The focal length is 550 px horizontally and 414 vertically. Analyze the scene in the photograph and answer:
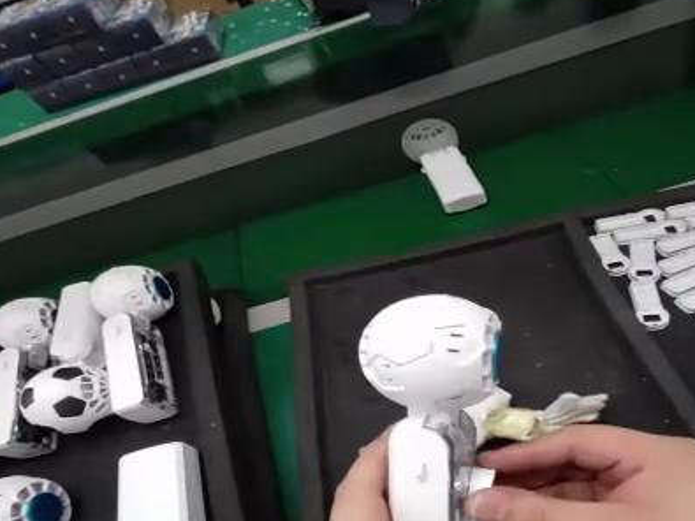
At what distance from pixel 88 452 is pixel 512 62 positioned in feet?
3.068

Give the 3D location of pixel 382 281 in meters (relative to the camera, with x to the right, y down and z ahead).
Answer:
(0.034, 0.029, 0.522)

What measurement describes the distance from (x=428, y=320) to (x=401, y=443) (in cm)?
6.8

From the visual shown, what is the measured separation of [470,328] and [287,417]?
0.920 ft

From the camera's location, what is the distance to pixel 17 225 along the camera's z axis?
96.1 centimetres

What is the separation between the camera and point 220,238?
72.5 cm

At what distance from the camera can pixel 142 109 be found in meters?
1.210

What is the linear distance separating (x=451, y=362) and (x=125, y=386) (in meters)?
0.272

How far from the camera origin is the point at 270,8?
1.300 m

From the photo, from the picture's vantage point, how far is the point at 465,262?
0.519m

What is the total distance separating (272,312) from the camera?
1.807ft

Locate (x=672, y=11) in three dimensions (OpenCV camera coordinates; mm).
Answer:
(519, -517, 928)

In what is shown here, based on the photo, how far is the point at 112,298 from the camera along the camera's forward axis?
1.454ft

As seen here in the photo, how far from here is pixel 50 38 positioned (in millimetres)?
1118

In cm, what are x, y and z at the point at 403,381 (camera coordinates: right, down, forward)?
(2.2, 6.3, 20.7)

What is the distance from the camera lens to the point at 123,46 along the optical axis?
1.128 m
